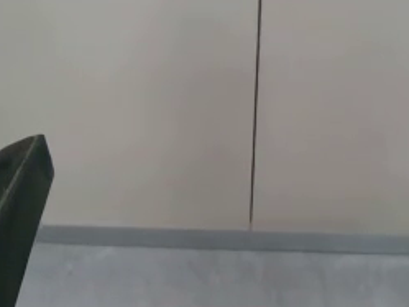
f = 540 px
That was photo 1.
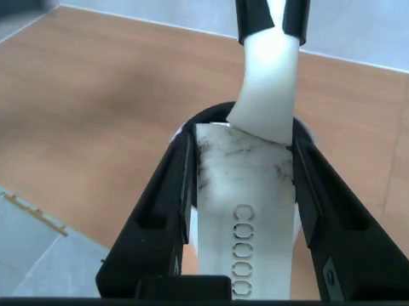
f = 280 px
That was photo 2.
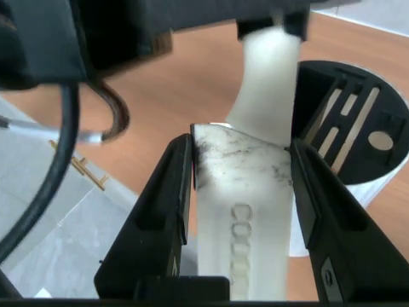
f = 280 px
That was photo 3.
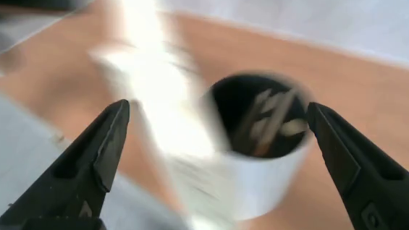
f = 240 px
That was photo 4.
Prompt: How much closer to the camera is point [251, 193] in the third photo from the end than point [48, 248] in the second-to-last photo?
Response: 112.7 centimetres

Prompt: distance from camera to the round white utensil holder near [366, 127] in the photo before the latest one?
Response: ~22.0 centimetres

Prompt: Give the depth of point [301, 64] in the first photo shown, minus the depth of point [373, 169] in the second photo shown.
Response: 18.0 centimetres

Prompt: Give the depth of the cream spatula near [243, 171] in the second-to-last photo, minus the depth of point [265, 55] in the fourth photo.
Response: -58.8 centimetres

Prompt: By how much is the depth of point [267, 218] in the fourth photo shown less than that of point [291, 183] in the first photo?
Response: 37.3 centimetres

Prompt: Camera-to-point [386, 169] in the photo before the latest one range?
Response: ~20.0 centimetres

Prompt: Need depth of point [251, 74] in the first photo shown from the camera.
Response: ~64.7 centimetres

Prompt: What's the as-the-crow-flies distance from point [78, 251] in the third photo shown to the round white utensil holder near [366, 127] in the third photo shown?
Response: ~127.8 centimetres

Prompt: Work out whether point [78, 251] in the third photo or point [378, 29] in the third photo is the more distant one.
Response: point [78, 251] in the third photo

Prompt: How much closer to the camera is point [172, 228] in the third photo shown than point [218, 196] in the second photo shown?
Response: 3.9 centimetres

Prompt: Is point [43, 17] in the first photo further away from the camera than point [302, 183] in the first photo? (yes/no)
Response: no

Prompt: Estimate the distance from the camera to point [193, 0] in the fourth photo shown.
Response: ~83.0 centimetres

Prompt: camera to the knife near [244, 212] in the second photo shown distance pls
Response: ~12.1 centimetres

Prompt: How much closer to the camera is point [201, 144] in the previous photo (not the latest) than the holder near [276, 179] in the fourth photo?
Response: 17.5 centimetres

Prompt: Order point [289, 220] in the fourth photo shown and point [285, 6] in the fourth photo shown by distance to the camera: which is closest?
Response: point [289, 220] in the fourth photo shown

